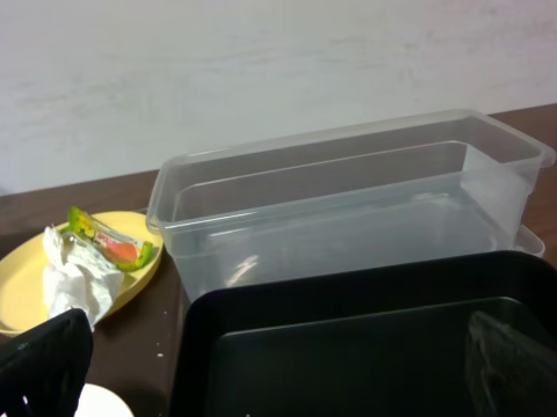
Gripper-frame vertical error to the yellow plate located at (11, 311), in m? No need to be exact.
0.17 m down
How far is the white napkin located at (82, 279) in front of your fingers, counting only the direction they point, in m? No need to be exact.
about 0.22 m
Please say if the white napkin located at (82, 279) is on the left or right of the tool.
left
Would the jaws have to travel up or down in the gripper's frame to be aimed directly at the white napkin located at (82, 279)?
down
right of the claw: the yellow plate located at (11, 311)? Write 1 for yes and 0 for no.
0
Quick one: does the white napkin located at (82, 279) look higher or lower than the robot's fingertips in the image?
higher
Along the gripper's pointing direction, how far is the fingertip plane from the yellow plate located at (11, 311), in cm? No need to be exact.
about 21 cm
